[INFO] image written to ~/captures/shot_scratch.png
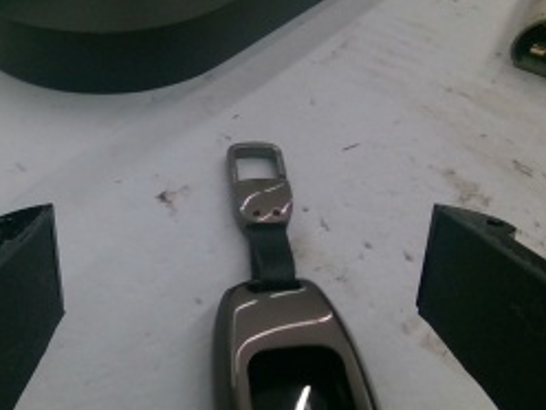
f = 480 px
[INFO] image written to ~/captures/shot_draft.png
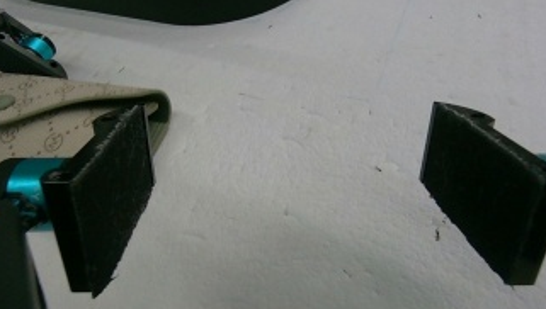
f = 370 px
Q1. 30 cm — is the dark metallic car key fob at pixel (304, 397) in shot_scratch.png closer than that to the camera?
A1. yep

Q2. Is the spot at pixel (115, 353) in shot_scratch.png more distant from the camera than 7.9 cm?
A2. yep

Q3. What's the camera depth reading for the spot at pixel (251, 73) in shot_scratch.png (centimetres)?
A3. Its depth is about 22.8 cm.

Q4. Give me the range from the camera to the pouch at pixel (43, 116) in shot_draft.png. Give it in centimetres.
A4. The pouch at pixel (43, 116) in shot_draft.png sits about 15.1 cm away.

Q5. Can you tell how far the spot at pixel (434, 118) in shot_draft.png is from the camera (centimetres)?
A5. Estimated at 10.0 cm.

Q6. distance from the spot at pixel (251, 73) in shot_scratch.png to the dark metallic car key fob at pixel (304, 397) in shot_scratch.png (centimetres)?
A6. Around 15.3 cm, point to point.

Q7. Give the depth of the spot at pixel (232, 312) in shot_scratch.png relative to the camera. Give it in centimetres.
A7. Estimated at 13.1 cm.

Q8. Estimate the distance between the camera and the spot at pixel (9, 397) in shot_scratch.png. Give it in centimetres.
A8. 7.1 cm or so.

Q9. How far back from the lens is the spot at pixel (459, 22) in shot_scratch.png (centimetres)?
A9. 28.3 cm from the camera.

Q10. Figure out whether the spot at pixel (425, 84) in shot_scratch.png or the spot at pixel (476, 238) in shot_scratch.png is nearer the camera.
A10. The spot at pixel (476, 238) in shot_scratch.png, it seems.

